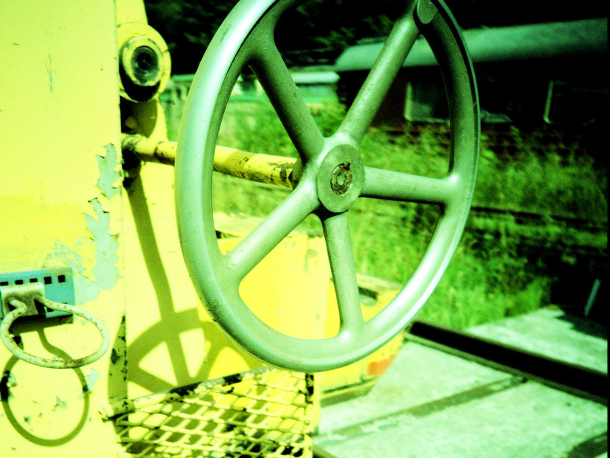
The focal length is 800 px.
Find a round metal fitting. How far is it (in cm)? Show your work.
Location: (142, 61)
Opposite edges: (137, 22), (146, 100)
Span in pixels = √((146 − 137)² + (100 − 22)²) = 79 px
True span ≈ 9.9 cm
Distance = focal length × true span ÷ span in pixels = 800 × 9.9 ÷ 79 = 100.3 cm
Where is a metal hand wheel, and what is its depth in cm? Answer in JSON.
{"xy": [324, 154], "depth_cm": 88.0}
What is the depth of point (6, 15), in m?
0.856
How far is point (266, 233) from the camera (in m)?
0.877
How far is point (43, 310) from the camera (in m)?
0.899
